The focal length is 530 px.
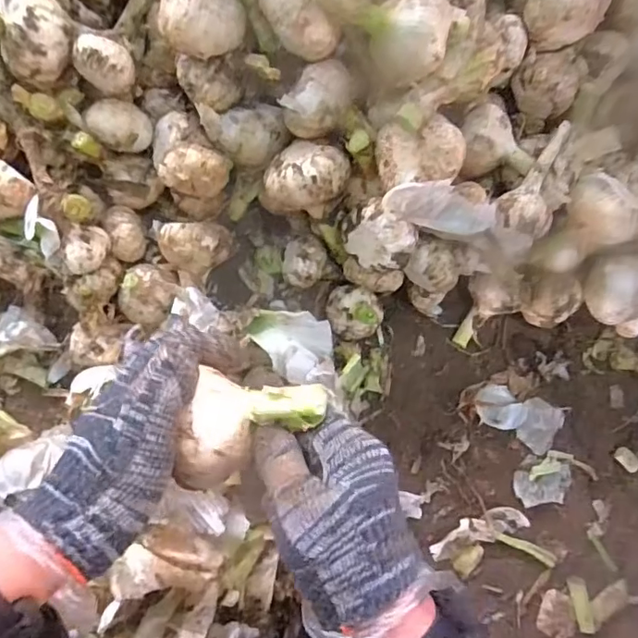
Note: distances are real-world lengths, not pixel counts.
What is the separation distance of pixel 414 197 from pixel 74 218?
0.244 meters

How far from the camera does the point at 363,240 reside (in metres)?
0.387

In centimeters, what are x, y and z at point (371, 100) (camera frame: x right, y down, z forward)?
(3.9, -16.2, 38.9)

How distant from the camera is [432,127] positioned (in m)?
0.348

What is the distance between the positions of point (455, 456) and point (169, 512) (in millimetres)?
253

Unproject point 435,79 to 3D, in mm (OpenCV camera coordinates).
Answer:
(76, -157, 344)

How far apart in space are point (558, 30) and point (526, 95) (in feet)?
0.151

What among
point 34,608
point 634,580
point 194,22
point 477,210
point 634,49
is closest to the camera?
point 34,608

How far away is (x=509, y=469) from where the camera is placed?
0.486 meters

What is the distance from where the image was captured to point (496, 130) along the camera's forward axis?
0.386 meters

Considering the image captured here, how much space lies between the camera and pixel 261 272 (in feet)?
1.484

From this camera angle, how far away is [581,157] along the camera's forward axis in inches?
15.40

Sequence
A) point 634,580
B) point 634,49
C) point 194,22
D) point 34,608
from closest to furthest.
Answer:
1. point 34,608
2. point 194,22
3. point 634,49
4. point 634,580

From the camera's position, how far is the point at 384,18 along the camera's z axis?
0.325 meters

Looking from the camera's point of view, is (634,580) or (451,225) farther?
(634,580)

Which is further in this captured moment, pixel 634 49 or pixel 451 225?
pixel 634 49

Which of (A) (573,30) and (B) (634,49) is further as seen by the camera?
(B) (634,49)

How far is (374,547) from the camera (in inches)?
9.72

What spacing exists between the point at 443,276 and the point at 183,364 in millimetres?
227

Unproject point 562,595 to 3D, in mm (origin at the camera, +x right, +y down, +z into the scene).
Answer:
(227, 258, 490)

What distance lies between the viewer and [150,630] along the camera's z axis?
36.9 cm

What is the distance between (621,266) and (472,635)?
1.147ft

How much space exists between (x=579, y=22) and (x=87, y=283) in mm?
408
